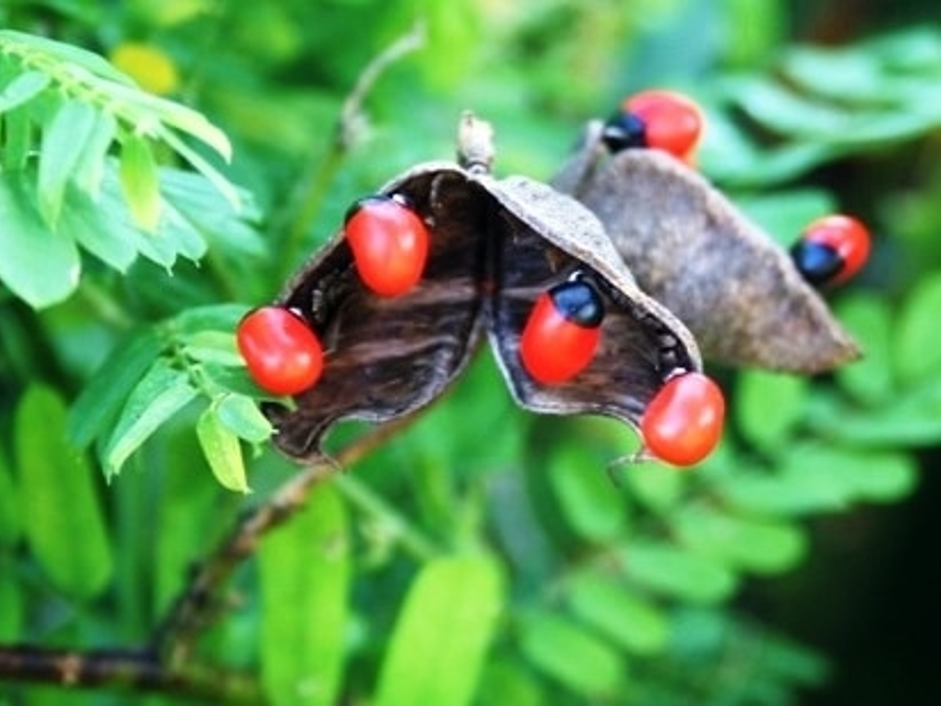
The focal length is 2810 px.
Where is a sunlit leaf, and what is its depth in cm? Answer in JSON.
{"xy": [60, 499], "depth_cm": 21.7}
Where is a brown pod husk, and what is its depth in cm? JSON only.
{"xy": [471, 305], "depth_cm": 18.1}
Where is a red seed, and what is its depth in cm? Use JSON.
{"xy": [563, 332], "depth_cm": 16.8}
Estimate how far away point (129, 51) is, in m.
0.22
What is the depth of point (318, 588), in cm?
21.4
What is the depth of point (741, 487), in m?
0.26
